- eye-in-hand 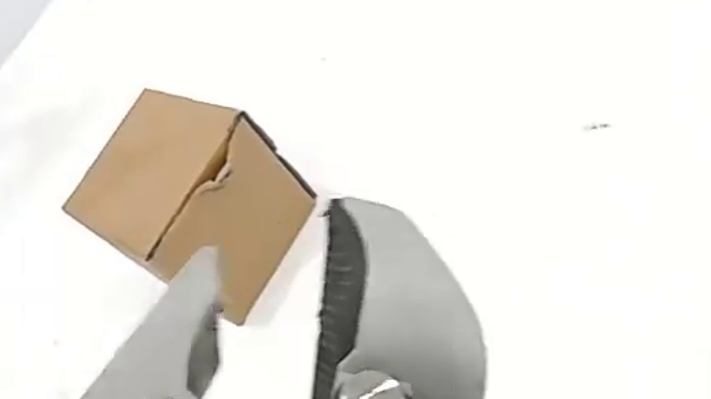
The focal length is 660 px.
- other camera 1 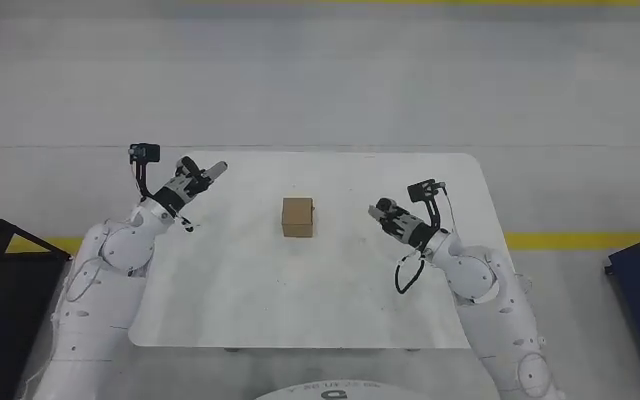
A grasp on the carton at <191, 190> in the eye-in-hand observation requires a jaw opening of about 11 centimetres.
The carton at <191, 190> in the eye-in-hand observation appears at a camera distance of 31 centimetres.
